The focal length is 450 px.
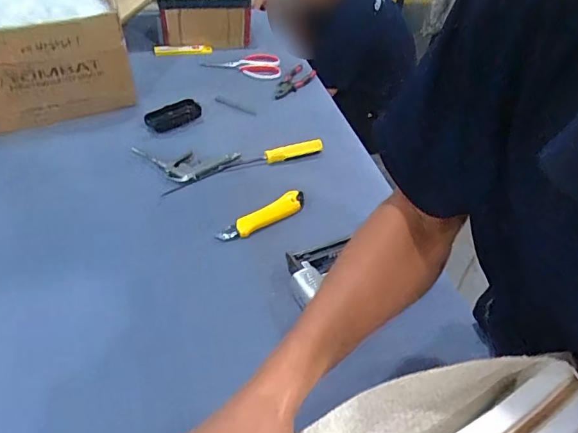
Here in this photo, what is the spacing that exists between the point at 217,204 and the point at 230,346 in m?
0.25

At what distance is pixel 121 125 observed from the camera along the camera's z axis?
2.850ft

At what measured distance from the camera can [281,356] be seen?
33.0 centimetres

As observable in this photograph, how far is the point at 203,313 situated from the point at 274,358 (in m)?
0.32

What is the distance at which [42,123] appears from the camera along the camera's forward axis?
883 millimetres

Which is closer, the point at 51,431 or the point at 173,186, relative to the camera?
the point at 51,431

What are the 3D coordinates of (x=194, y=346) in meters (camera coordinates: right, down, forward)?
(-0.128, 0.176, 0.612)

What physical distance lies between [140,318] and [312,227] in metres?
0.29

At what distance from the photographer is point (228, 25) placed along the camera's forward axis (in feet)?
3.53

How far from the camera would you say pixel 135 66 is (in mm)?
1001

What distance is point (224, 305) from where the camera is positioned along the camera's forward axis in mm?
642

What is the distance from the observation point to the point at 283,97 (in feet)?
3.29

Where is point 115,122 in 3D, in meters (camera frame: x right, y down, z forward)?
(-0.334, -0.182, 0.872)

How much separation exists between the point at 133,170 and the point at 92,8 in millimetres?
335

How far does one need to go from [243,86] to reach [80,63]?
0.34m

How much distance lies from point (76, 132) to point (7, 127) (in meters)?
0.14

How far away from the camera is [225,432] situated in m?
0.29

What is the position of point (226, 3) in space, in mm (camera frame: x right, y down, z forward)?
(-144, -489, 1041)

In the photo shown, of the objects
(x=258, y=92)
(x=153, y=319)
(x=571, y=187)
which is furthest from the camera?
(x=258, y=92)

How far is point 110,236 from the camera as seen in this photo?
0.71 meters

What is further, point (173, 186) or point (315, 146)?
point (315, 146)

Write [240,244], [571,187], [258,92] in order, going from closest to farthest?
[571,187], [240,244], [258,92]

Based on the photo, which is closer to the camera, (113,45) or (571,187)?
(571,187)
